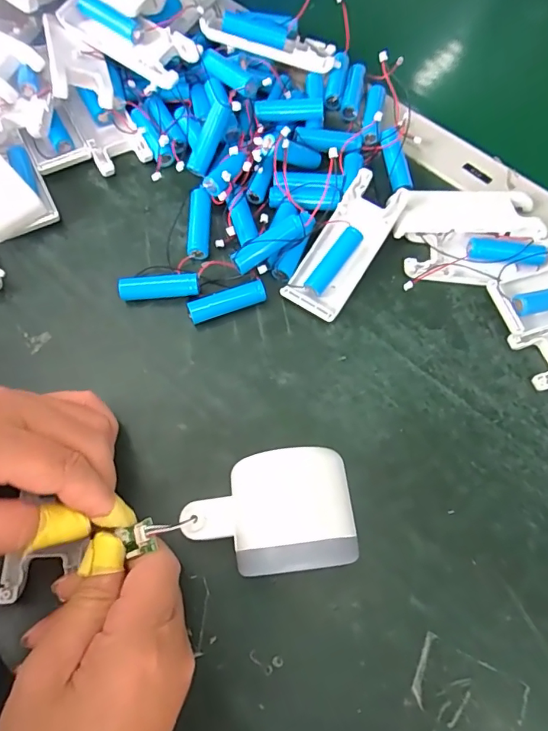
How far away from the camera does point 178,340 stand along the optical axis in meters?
0.306

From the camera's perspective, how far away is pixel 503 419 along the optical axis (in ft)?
0.966

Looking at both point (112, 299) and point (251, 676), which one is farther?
point (112, 299)

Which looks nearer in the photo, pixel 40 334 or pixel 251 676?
pixel 251 676

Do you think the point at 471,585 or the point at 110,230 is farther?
the point at 110,230

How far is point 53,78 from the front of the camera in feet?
1.077

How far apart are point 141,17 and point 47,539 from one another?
1.159 feet

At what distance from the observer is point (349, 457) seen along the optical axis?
0.279 meters

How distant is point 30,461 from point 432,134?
1.188 ft

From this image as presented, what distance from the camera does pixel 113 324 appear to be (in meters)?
0.307

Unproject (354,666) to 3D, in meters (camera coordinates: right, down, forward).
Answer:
(0.041, 0.155, 0.243)

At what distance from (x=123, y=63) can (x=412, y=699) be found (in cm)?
44.5

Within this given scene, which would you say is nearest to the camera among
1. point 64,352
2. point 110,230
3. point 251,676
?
point 251,676

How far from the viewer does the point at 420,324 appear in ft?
1.035

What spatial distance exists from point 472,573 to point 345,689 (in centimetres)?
9.1

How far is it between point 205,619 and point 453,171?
349 mm

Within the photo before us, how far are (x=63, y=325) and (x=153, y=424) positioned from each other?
3.49 inches

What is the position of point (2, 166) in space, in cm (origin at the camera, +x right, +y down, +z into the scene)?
(-18.3, -13.4, 31.9)

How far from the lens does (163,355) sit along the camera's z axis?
30.1 cm

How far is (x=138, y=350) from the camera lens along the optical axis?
0.301 metres

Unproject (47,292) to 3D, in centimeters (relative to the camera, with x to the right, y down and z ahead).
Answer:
(-14.8, -4.8, 30.8)

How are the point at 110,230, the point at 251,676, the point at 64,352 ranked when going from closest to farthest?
the point at 251,676 < the point at 64,352 < the point at 110,230

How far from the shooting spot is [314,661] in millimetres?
243
